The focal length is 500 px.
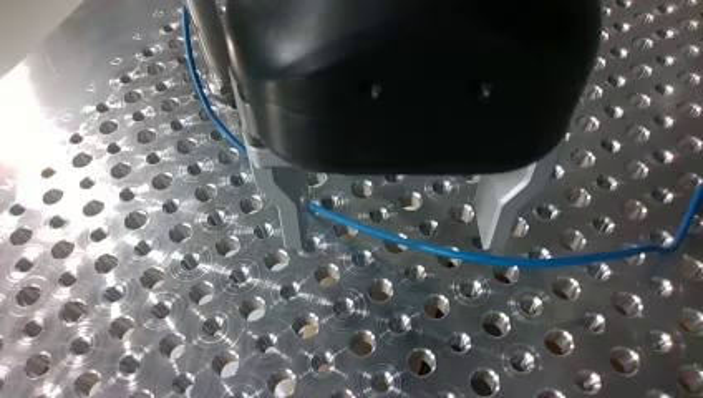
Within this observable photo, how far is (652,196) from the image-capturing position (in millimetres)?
193

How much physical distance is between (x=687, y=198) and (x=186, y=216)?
19.3cm

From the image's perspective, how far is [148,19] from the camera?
27.2 centimetres

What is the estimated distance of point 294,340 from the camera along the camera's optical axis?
0.169 m

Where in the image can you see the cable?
(572,259)

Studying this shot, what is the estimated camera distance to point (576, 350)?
16.2cm

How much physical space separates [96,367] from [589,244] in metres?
0.175

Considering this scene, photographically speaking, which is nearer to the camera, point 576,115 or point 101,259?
point 101,259

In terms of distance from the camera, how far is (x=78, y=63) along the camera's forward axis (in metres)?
0.255

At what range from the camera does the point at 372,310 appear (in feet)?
0.569

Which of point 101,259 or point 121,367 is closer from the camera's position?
point 121,367

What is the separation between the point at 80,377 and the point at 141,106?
4.90 inches

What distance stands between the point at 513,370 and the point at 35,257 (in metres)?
0.178

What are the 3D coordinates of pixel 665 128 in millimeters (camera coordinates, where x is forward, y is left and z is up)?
(210, -128, 36)

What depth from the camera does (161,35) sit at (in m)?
0.263

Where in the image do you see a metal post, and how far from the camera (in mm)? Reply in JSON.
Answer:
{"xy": [206, 45], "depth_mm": 216}

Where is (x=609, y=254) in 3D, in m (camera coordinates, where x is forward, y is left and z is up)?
(0.180, -0.090, -0.014)

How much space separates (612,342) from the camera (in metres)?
0.163

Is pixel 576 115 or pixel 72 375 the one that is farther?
pixel 576 115
